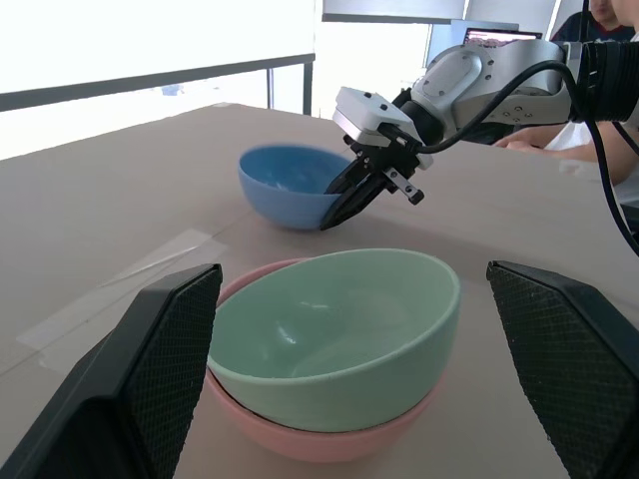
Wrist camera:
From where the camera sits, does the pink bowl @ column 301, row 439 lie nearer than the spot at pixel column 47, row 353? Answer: Yep.
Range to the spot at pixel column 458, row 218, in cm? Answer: 48.7 centimeters.
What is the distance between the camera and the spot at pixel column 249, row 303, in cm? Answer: 25.3 centimeters.
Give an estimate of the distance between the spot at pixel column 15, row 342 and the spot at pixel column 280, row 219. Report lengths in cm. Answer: 23.2 centimeters.
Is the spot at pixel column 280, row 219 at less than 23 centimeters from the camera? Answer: Nope.
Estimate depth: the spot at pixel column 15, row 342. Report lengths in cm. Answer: 28.3 centimeters.
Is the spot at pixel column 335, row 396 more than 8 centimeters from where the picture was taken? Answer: Yep.
